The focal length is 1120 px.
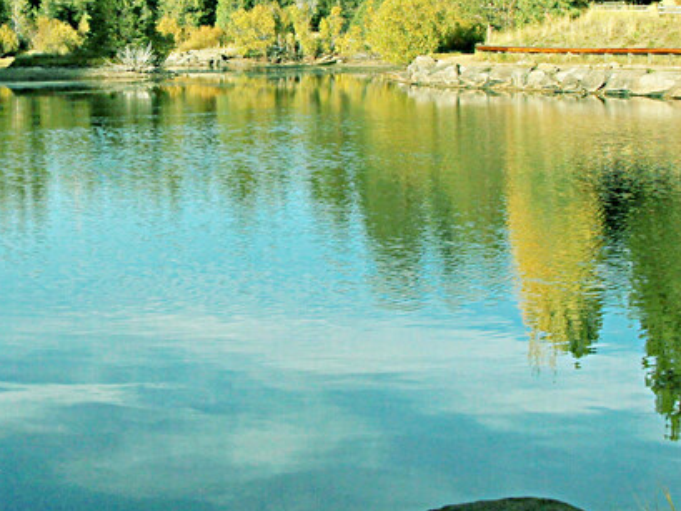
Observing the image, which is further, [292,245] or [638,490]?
[292,245]

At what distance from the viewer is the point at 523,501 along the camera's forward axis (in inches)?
205

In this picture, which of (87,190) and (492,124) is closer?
(87,190)

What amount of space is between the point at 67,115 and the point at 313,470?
25445 mm

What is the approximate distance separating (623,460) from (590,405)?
0.98 m

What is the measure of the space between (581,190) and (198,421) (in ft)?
33.6

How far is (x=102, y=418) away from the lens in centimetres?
699

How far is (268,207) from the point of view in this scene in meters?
14.9

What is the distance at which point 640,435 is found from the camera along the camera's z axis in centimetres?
698

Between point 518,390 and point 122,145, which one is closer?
point 518,390

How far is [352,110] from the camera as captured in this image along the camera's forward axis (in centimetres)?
3077

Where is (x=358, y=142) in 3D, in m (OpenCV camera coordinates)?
(0.34, -2.28, 22.60)

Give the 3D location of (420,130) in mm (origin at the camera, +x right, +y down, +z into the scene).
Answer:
(1708, -2761, 25001)

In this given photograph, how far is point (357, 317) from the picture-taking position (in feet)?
31.6

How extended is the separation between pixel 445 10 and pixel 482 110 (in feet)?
71.1

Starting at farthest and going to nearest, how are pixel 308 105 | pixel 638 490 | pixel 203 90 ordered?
pixel 203 90 → pixel 308 105 → pixel 638 490

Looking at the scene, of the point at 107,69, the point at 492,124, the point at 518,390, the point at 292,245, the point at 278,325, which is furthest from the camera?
the point at 107,69

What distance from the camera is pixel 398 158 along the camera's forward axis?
19.7 meters

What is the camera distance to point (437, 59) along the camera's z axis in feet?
149

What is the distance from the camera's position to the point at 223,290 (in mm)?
10464

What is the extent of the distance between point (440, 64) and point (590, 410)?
37841mm

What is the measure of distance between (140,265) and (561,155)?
10809 millimetres

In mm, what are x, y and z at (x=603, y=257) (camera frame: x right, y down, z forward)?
(2573, -10, 11794)
